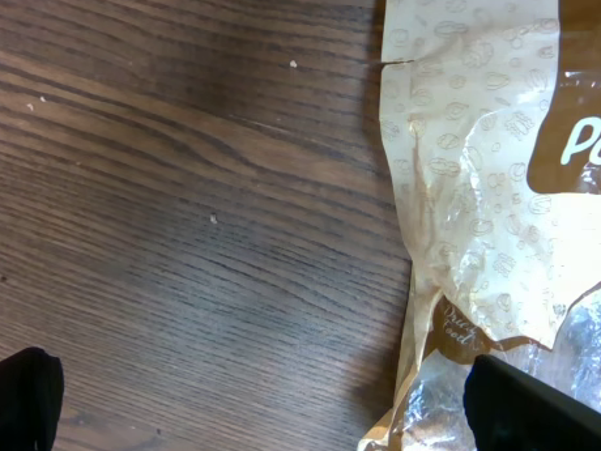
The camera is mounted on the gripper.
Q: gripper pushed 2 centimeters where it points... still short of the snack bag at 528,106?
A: yes
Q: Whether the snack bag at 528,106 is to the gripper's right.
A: yes
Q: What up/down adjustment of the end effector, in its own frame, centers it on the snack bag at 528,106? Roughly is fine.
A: up by 5 centimeters
